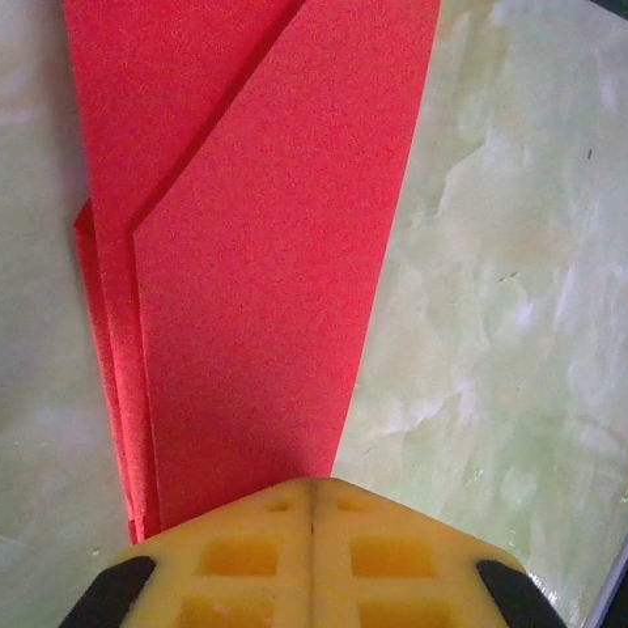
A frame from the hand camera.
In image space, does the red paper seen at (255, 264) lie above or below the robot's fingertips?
above
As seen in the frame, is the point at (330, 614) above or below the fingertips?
below
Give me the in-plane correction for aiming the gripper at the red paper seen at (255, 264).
left 0.9 centimetres; up 4.0 centimetres
